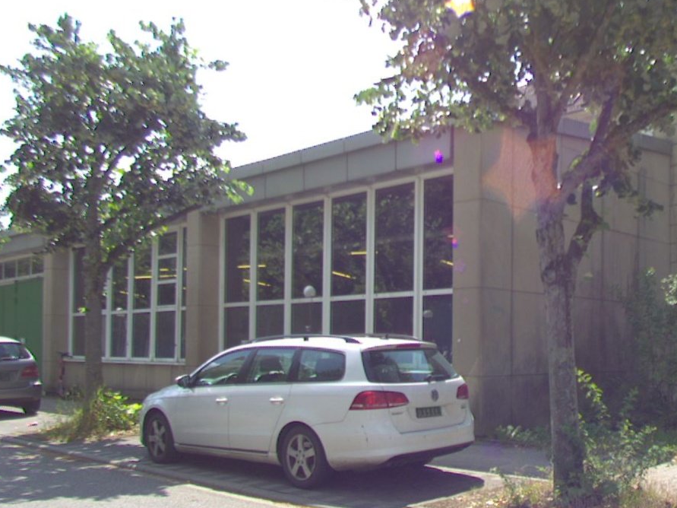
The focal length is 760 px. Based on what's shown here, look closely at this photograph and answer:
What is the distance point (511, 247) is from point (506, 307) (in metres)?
0.88

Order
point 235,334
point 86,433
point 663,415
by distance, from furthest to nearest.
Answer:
1. point 235,334
2. point 86,433
3. point 663,415

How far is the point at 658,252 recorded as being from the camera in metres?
14.1

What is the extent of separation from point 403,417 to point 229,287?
418 inches

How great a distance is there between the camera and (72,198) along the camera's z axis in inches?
576

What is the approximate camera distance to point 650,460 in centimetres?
843

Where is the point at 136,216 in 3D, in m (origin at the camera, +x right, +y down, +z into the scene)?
(-3.29, -0.57, 13.52)

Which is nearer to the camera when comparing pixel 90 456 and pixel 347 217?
pixel 90 456

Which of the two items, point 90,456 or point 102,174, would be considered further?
point 102,174

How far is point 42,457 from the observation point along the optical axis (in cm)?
1119

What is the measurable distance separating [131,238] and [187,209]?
1.01 metres

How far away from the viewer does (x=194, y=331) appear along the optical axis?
1644cm

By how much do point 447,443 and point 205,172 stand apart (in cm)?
748

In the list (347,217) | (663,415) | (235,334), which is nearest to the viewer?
(663,415)

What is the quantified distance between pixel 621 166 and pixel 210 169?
8079 mm

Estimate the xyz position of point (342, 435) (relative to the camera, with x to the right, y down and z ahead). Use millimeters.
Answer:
(40, 1642, 7029)

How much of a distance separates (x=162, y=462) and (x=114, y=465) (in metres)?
0.88

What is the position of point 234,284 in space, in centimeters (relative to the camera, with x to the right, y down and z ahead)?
(-219, 68, 1714)

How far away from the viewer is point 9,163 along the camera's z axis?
13839 mm

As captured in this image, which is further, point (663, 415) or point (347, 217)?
point (347, 217)

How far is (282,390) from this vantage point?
7.88m

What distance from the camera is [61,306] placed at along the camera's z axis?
73.8 ft

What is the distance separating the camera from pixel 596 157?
22.8ft
